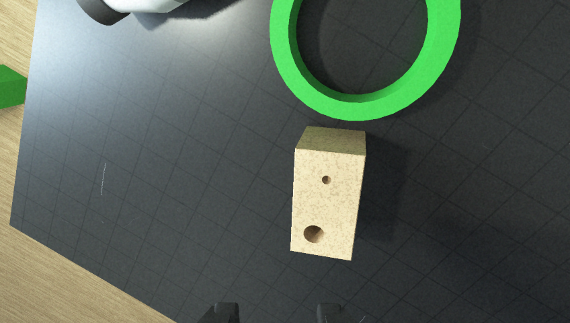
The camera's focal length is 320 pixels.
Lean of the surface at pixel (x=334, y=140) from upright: 0 deg
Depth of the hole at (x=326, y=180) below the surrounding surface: 0.5 cm
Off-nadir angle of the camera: 26 deg
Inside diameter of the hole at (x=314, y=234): 1.3 cm
